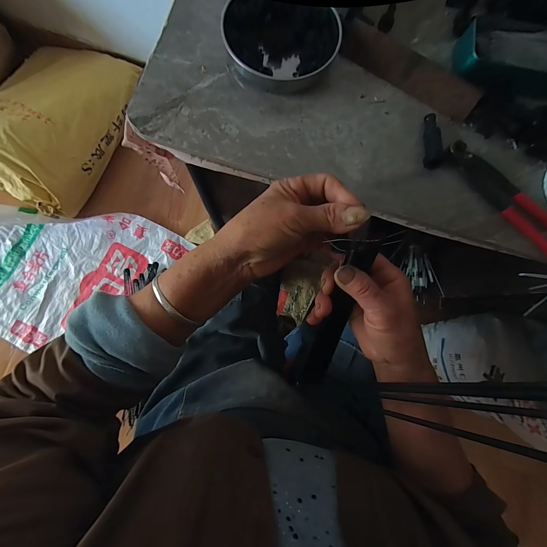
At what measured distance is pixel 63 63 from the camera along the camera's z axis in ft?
3.600

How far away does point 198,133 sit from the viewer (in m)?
0.328

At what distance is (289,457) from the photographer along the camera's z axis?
23.8cm

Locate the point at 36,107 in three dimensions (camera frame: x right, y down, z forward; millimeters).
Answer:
(-819, -573, 939)

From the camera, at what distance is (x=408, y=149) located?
0.346m

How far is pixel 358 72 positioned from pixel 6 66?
149.9 centimetres

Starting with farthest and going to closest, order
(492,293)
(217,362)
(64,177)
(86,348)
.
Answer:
(64,177), (492,293), (217,362), (86,348)

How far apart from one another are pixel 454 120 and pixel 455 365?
82.7 cm

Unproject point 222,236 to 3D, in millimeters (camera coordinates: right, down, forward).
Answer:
(-41, -30, 219)

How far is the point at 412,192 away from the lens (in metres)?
0.336

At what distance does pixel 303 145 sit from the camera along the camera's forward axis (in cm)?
33.5

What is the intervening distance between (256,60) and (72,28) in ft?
4.134

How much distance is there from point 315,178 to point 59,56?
5.040 ft

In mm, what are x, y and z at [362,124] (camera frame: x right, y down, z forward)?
(113, -190, 347)

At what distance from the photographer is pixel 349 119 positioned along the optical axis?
34.5cm

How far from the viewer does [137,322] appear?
212 mm

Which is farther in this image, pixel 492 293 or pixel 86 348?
pixel 492 293

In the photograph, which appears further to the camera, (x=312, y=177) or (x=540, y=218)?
(x=540, y=218)

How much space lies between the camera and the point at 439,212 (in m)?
0.337

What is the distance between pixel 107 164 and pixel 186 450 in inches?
47.40

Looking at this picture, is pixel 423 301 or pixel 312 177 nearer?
pixel 312 177

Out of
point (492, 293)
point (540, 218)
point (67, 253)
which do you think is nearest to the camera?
point (540, 218)

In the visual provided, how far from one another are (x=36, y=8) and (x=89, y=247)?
0.925 m
